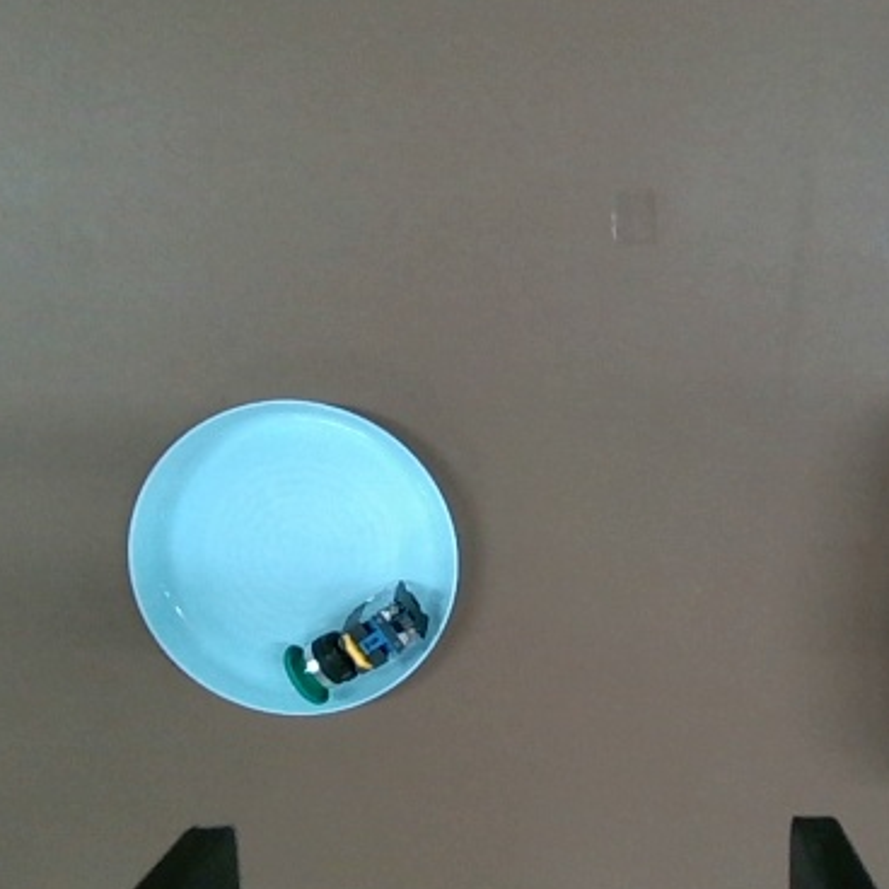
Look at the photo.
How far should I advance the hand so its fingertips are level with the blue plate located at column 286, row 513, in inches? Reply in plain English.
In the gripper's forward direction, the gap from the tips to the blue plate measures 14.9 inches.
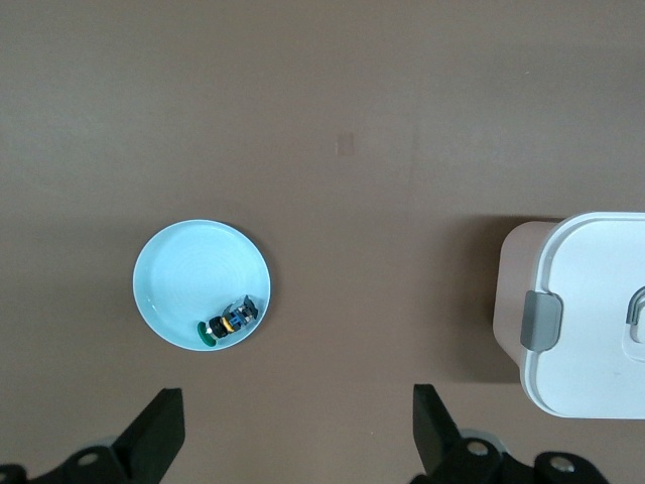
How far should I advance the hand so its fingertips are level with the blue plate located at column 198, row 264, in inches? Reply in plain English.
In the gripper's forward direction, the gap from the tips to the blue plate measures 14.8 inches.
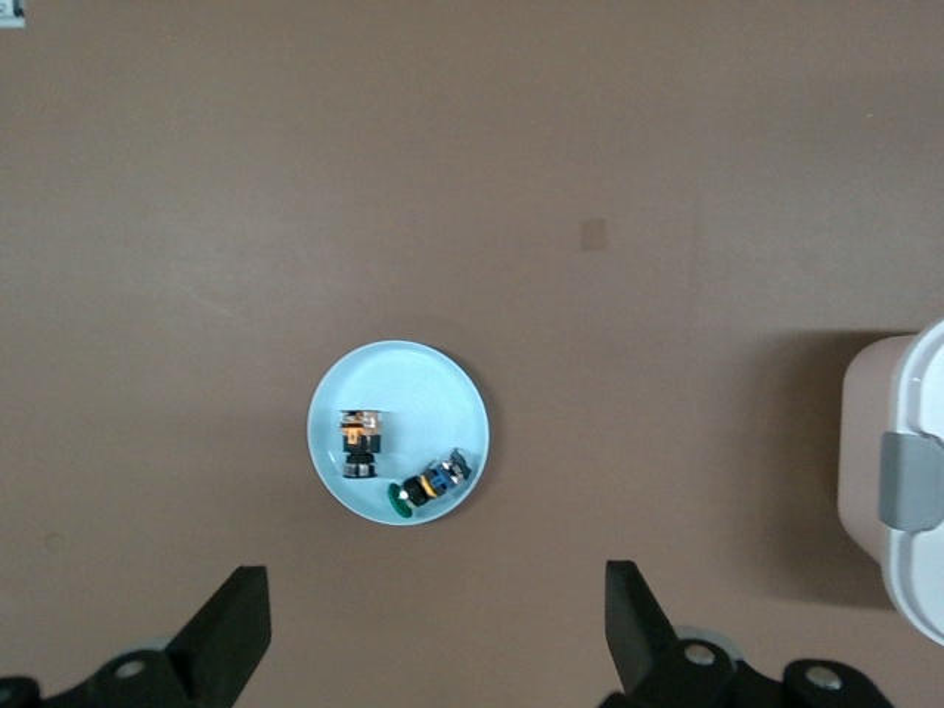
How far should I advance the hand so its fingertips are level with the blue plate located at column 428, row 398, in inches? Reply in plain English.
In the gripper's forward direction, the gap from the tips to the blue plate measures 16.2 inches.
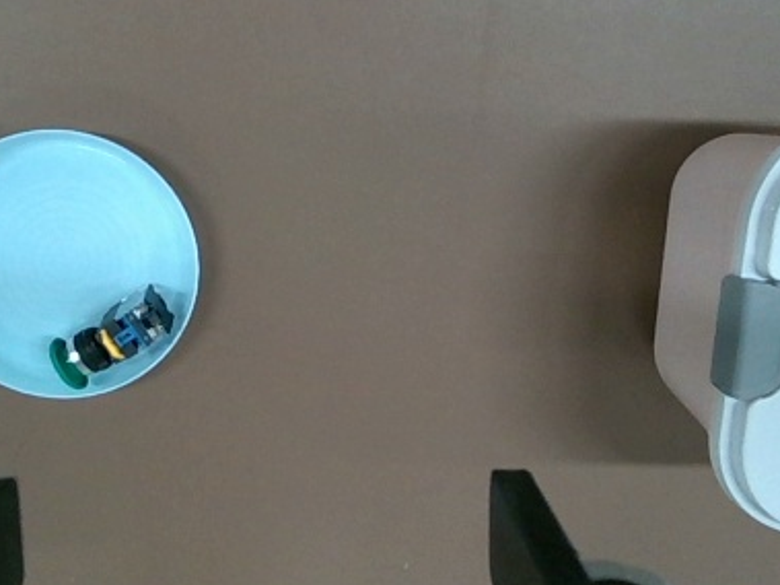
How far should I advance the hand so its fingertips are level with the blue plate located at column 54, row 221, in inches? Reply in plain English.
In the gripper's forward direction, the gap from the tips to the blue plate measures 14.8 inches.
